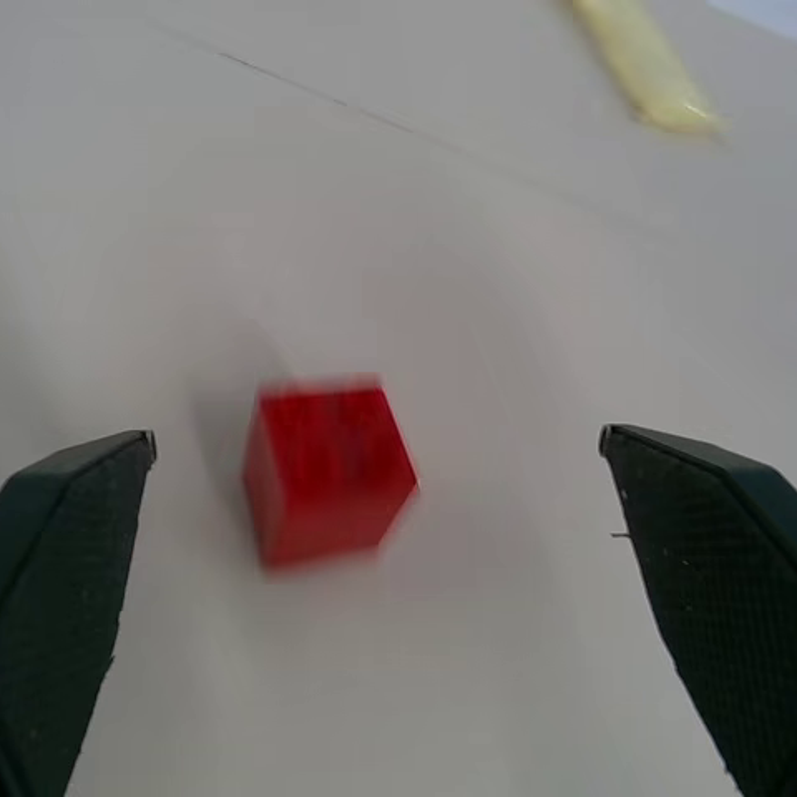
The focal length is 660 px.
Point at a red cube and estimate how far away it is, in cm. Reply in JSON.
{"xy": [327, 469], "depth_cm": 13.4}
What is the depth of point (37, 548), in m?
0.064
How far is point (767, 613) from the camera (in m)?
0.065
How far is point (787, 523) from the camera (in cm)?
6.7
